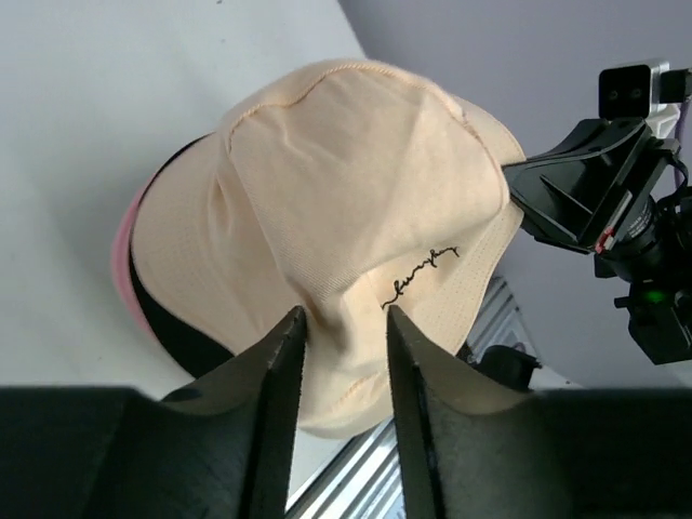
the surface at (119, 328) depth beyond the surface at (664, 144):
9.7 centimetres.
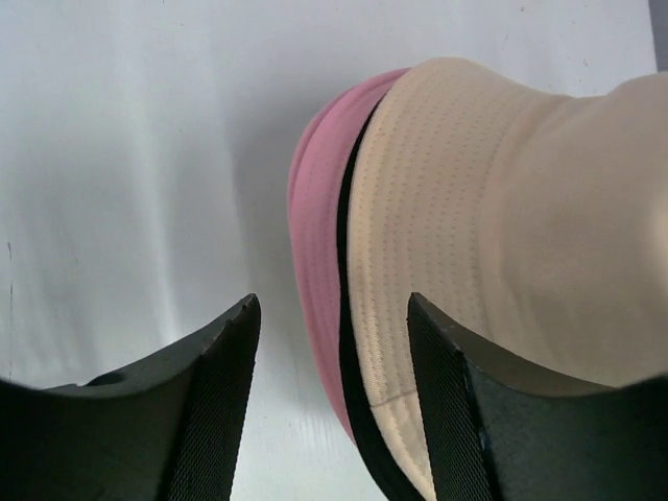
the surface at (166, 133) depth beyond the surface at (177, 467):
20.7 centimetres.
